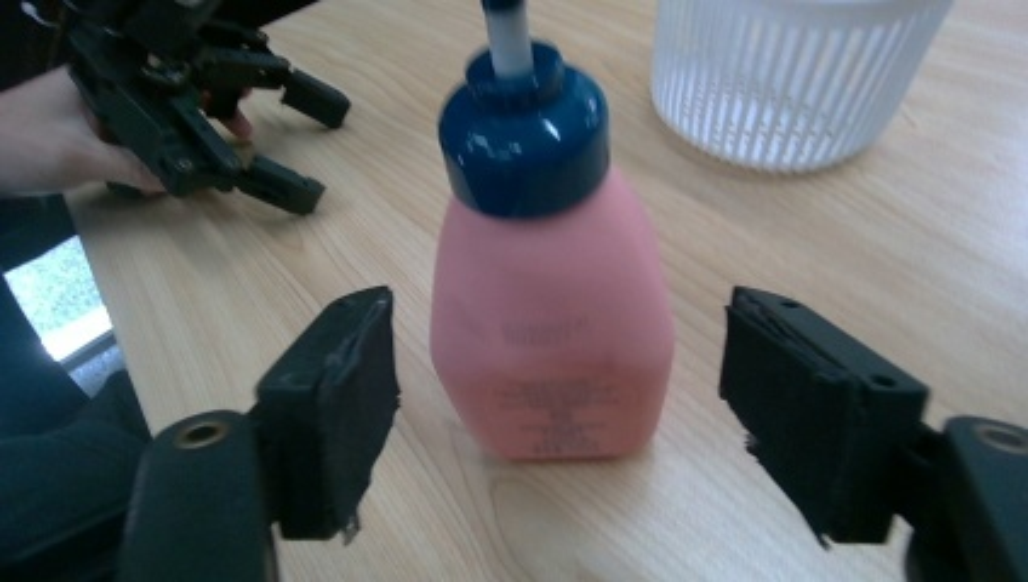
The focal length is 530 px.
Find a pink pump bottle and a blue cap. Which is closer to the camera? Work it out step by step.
Pink pump bottle: pixel (551, 343), depth ≈ 13.4 cm
Blue cap: pixel (522, 127), depth ≈ 10.6 cm
Comparison: 10.6 < 13.4
Closer to the camera: blue cap
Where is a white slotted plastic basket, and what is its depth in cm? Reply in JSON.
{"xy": [784, 73], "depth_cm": 21.9}
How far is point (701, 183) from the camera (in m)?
0.273
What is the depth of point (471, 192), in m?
0.116
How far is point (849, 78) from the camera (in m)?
0.215
